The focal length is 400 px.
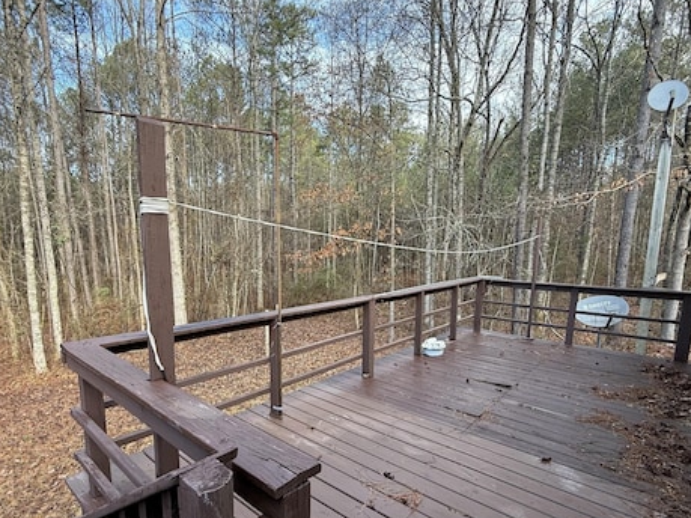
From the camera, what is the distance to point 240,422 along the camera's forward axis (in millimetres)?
1195

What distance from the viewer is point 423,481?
2.13 metres

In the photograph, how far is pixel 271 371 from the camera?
283 centimetres

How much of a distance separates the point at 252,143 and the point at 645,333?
10.0 meters

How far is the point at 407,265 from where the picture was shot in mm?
12524

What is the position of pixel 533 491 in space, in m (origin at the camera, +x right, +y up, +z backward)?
(1.01, -1.25, -2.05)

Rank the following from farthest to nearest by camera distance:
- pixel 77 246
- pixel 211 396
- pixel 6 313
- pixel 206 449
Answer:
1. pixel 77 246
2. pixel 6 313
3. pixel 211 396
4. pixel 206 449

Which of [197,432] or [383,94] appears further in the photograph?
[383,94]

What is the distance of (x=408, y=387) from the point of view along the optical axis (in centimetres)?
354

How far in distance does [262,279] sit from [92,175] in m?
5.92

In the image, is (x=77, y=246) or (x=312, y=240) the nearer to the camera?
(x=77, y=246)

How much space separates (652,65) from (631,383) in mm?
4903

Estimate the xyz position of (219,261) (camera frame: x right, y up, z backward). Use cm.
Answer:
(-359, -11, -1128)

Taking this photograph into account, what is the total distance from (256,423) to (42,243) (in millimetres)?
6395

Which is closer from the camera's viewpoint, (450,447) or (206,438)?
(206,438)

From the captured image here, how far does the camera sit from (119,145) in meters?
11.3

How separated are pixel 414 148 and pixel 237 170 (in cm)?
445

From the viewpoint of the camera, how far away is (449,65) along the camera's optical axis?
24.9 feet

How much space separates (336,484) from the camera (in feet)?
6.88

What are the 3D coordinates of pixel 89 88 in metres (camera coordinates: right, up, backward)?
(-6.36, 4.18, -10.26)

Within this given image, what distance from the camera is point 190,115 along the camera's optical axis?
10.7 m

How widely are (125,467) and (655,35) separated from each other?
797 centimetres

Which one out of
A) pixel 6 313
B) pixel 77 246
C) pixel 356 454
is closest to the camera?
pixel 356 454
